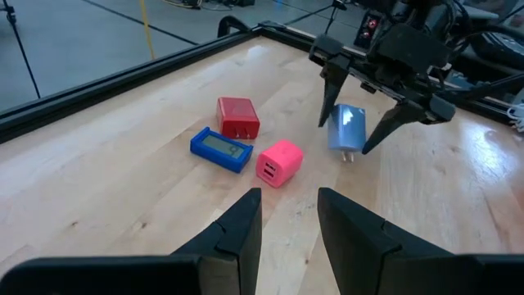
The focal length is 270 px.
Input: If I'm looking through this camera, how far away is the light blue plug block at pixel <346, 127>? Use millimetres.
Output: approximately 330 millimetres
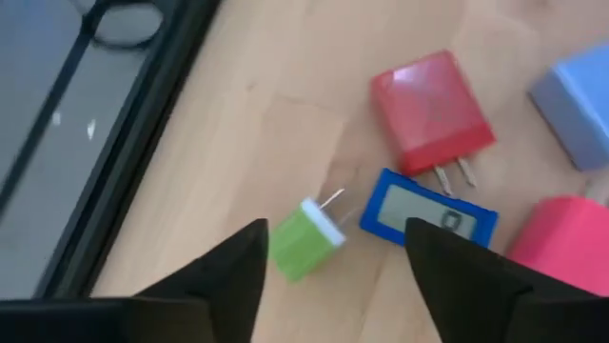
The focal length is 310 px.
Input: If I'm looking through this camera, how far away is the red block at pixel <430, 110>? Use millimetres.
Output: approximately 150 millimetres
